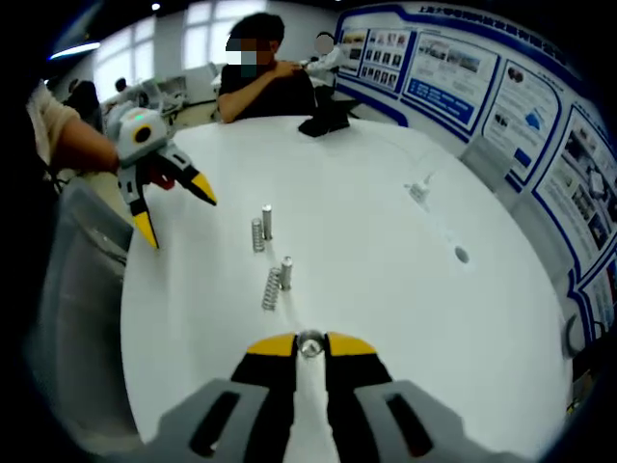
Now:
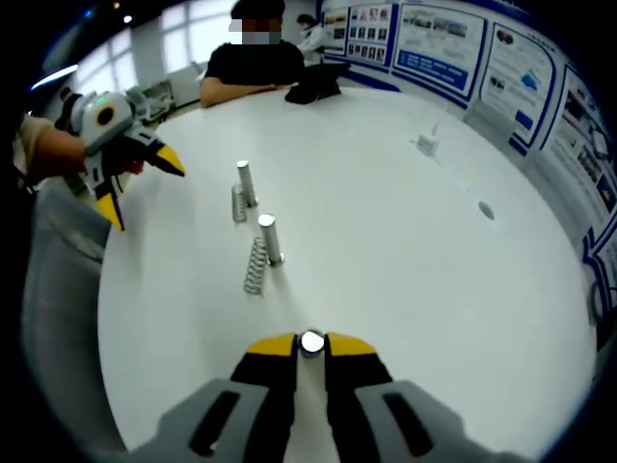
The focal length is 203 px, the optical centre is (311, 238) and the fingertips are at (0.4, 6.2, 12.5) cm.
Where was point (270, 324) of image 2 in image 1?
[276, 331]
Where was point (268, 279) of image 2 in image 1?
[280, 300]
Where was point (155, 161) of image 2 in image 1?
[189, 186]
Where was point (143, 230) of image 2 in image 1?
[169, 245]
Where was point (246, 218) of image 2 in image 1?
[264, 248]
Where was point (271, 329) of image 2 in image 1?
[273, 332]
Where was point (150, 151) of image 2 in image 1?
[185, 177]
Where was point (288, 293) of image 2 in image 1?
[294, 313]
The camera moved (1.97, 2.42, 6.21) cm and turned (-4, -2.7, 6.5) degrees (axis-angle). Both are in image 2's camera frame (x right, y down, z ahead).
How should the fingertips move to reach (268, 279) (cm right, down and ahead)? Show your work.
Match in image 1: (280, 300)
Lens distortion: small
With the camera's turn undone = (280, 300) rotated by (4, 2.7, -6.5) degrees = (296, 287)
Shift in x = 296 - 268 = 28 px
Pixels from centre = 296 - 311 = -15 px
Depth = (focal length · move right - pixels from centre · move ahead) / shift = (203 · 1.97 - (-15) · 6.21) / 28 = (399.91 - (-93.15)) / 28 = 493.06 / 28 = 17.6 cm
Right of the camera = (x - centre x) · depth / focal length = (268 - 311) · 17.6 / 203 = -3.7 cm
Down from the camera = (y - centre y) · depth / focal length = (279 - 238) · 17.6 / 203 = 3.6 cm
Offset = (right, down, depth) - fingertips = (-3.7, 3.6, 17.6) - (0.4, 6.2, 12.5) = (-4.1, -2.6, 5.1) cm
Between the fingers? no
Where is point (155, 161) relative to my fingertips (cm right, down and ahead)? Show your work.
Match in image 1: (189, 186)
Lens distortion: too large to triangulate
Depth by eye ≈ 17.9 cm
Right of the camera ≈ -18.9 cm
Down from the camera ≈ -9.3 cm
Offset = (right, down, depth) - fingertips = (-18.9, -9.3, 17.9) - (0.4, 6.2, 12.5) = (-19.3, -15.5, 5.4) cm
Between the fingers? no
